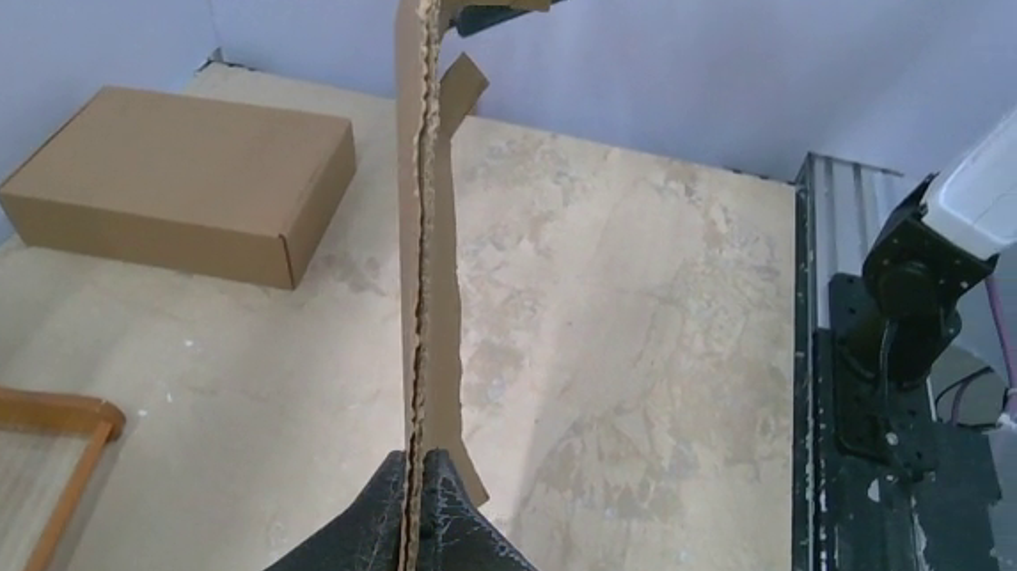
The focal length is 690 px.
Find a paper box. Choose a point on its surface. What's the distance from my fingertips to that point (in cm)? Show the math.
Where the fingertips would meet: at (419, 468), depth ≈ 14.8 cm
Paper box: at (174, 181), depth ≈ 59.8 cm
Ahead = object depth - fingertip depth = 59.8 - 14.8 = 45.0 cm
Right of the fingertips ≈ -23.9 cm
Down from the fingertips ≈ -17.3 cm
Total distance = √(ahead² + right² + down²) = √(45.0² + (-23.9)² + (-17.3)²) = 53.8 cm
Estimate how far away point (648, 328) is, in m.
0.590
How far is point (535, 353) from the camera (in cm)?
56.8
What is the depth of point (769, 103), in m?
0.734
